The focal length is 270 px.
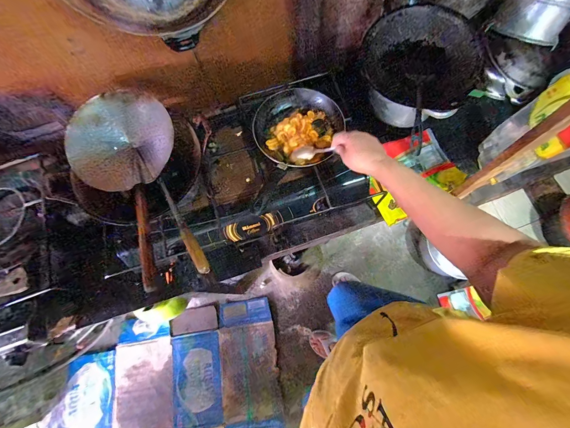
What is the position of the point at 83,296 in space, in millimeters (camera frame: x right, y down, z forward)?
(-548, 224, 762)

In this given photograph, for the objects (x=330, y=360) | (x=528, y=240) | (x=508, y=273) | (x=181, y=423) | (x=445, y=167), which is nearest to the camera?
(x=508, y=273)

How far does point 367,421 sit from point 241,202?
56.8cm

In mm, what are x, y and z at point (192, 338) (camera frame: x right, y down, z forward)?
(-439, 594, 1314)

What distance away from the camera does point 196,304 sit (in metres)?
1.35

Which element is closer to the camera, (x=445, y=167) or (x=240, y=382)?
(x=445, y=167)

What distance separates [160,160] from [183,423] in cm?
118.1

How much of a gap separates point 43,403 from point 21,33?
1.45 metres

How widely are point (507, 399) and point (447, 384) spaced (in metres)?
0.04

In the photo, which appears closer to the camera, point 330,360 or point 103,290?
point 330,360

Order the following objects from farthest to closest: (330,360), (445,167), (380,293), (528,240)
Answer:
(445,167)
(380,293)
(330,360)
(528,240)

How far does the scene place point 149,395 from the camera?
124.3 centimetres

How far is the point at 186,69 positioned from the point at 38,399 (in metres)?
1.50

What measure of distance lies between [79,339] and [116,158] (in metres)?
1.11

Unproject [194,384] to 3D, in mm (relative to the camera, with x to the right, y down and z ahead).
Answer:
(-405, 772, 1256)

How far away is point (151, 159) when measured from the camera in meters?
0.69

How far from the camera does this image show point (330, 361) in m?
0.48

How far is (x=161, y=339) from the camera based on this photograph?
4.270 feet

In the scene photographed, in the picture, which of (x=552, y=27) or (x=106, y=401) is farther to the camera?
(x=106, y=401)

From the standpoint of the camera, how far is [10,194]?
0.79 meters

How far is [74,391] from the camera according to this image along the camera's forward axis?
1.28 meters

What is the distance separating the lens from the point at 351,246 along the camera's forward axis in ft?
4.52

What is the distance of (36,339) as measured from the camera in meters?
0.70
